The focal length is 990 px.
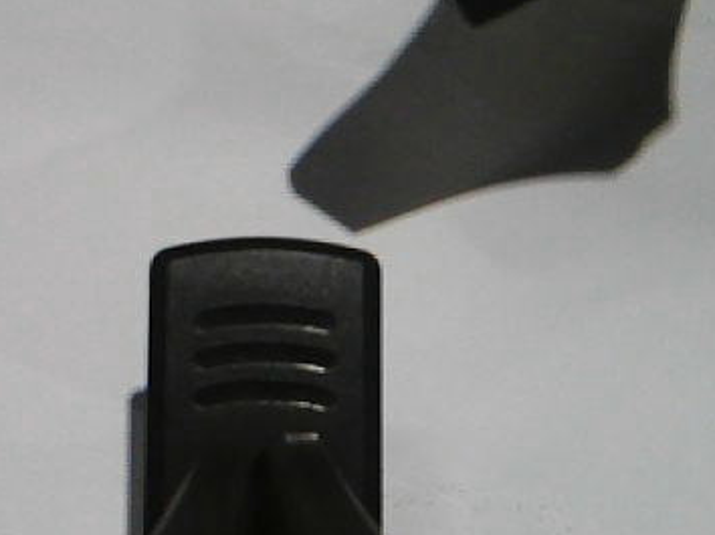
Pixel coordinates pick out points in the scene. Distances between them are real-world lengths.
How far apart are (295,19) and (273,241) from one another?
137 millimetres

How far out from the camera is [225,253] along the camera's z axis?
13.7 cm

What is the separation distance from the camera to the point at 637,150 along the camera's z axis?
25.4 cm

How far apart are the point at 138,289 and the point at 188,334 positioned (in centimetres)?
9.1

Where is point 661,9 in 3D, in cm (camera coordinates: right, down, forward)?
(7.8, -6.7, 27.2)

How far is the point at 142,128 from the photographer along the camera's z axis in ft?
0.792

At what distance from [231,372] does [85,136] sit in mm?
120

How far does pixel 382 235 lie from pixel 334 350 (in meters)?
0.100

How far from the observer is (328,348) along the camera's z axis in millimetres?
139

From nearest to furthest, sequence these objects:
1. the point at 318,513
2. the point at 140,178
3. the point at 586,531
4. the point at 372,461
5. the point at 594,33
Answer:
the point at 318,513, the point at 372,461, the point at 586,531, the point at 140,178, the point at 594,33

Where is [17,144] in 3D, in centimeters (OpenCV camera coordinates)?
(-8.1, -2.9, 23.3)

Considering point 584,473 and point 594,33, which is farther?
point 594,33

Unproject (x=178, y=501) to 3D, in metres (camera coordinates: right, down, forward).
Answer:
(-0.018, 0.023, 0.098)

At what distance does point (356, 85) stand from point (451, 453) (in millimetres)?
96

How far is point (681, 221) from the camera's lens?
0.248 meters

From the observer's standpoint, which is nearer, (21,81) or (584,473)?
(584,473)

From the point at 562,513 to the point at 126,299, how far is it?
0.341 feet

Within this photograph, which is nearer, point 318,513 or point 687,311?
point 318,513

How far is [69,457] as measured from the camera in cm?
20.7

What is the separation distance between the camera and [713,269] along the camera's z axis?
243 millimetres

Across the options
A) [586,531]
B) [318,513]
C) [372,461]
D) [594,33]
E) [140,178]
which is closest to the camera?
[318,513]

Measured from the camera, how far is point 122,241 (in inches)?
8.99

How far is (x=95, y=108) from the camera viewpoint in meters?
0.241
